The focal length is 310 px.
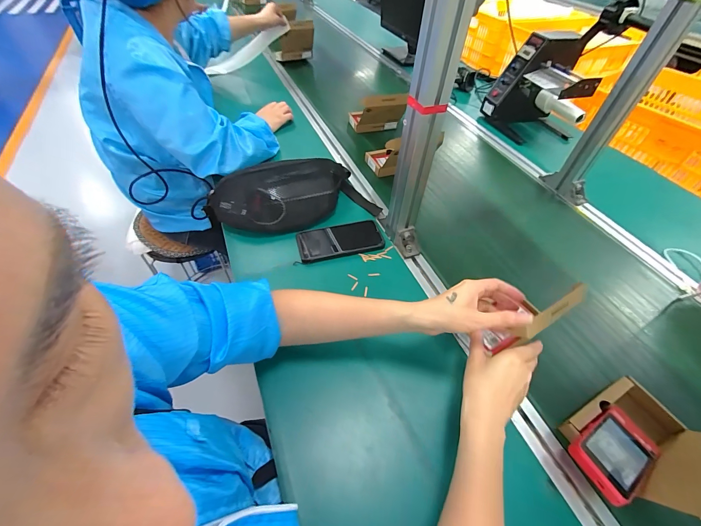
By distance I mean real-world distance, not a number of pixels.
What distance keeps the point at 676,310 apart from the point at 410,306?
1.747 ft

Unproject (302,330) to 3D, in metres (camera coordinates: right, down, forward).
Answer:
(-0.062, 0.088, 0.401)

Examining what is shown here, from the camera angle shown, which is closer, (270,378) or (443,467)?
(443,467)

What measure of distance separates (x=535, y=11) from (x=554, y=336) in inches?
82.82

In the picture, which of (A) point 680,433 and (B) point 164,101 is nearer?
(A) point 680,433

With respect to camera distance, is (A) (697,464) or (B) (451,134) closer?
(A) (697,464)

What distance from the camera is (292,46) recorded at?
1254 mm

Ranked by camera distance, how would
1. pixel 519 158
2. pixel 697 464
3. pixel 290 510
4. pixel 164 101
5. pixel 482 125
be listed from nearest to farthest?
pixel 290 510 < pixel 697 464 < pixel 164 101 < pixel 519 158 < pixel 482 125

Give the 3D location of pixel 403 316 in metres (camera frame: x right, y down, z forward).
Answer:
(0.065, 0.066, 0.374)

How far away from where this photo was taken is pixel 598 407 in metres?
0.40

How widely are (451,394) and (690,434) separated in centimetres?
28.7

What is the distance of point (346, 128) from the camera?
0.95 metres

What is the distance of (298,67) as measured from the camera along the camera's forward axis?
1.29 m

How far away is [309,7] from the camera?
6.642 ft

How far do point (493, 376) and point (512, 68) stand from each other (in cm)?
96.2

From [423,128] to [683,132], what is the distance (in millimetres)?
980

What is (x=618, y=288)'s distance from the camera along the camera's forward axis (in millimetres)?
574

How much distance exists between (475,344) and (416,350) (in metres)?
0.09

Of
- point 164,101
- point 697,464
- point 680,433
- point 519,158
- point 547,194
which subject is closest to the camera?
point 697,464

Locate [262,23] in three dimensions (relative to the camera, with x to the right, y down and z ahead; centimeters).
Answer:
(-30.6, -83.4, 107.3)

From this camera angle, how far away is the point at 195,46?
96.1cm

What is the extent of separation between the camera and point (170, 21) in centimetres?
67.4

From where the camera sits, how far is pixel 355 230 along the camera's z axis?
0.77 meters
